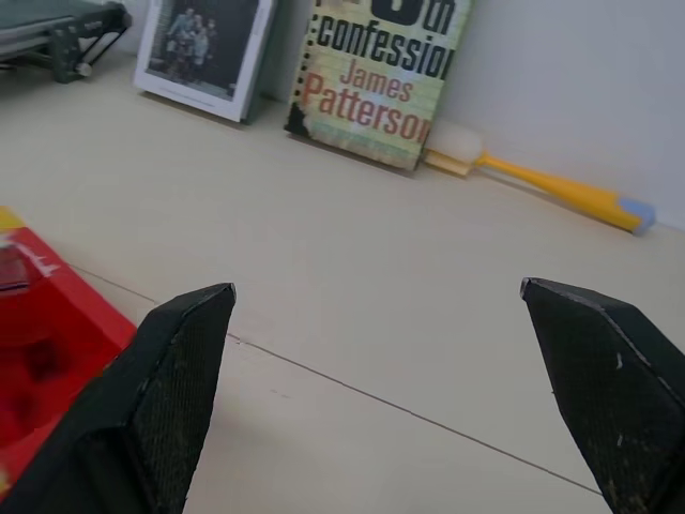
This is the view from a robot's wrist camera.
Check the photo: how much farther is the point at <412, 124> than the point at <538, 318>?
A: 38.8 cm B: 81.1 cm
Answer: A
Please report the distance between the lens and the point at <632, 386>.
A: 6.6 cm B: 9.7 cm
Answer: A
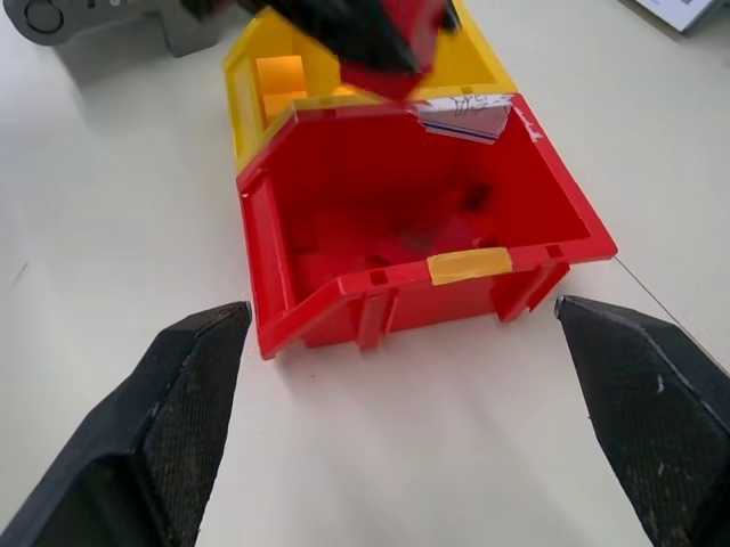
Check the photo: how much farther is the point at <690, 317> than the point at <617, 351>?
A: 33.1 cm B: 21.2 cm
Answer: B
Please report the distance between the lens and the point at <176, 328>.
A: 7.8 cm B: 3.8 cm
Answer: A
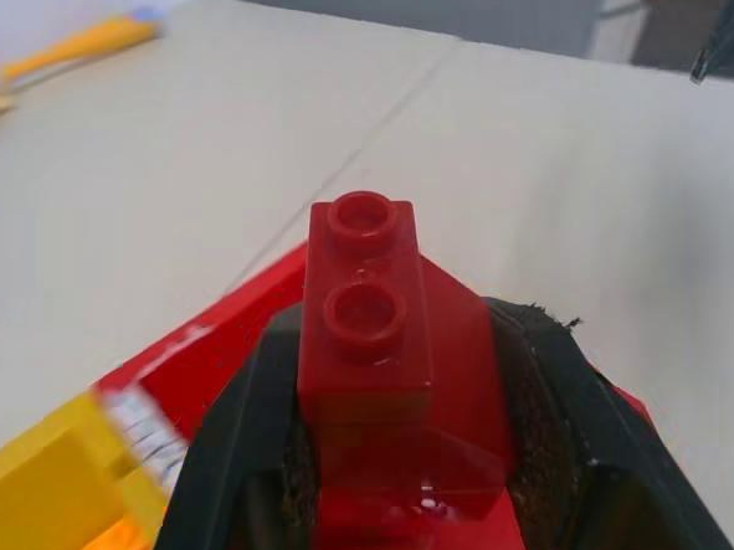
Check the photo: how much farther is the point at <389, 140> than the point at <354, 205>?
A: 15.6 cm B: 31.9 cm
Answer: B
Please report the distance between the lens and the point at <26, 94>.
A: 25.8 cm B: 46.8 cm
Answer: B
